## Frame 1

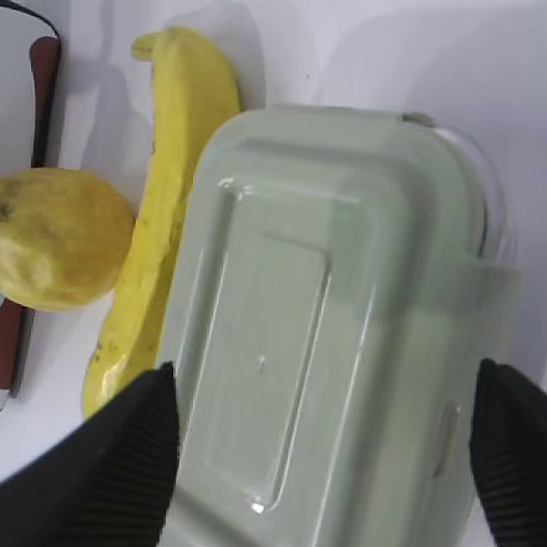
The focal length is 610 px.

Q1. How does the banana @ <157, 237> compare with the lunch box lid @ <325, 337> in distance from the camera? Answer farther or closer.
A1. Farther

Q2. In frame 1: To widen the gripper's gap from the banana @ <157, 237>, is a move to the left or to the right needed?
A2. Right

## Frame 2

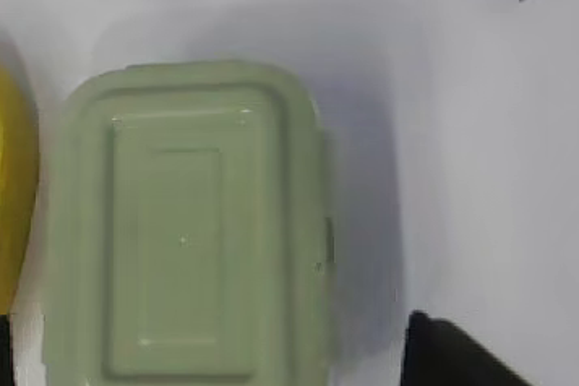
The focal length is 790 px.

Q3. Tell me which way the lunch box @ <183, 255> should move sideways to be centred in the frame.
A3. Right

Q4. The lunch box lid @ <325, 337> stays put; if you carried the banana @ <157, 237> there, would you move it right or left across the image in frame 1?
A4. Right

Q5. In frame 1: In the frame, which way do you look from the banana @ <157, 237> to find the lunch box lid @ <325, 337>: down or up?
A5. Down

